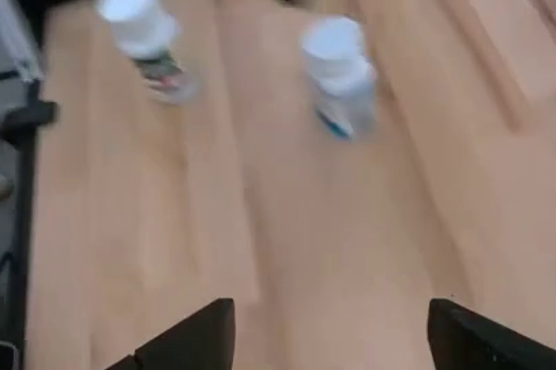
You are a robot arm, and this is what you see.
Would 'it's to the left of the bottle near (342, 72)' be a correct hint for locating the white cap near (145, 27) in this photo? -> yes
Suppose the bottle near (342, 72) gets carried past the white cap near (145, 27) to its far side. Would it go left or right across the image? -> left
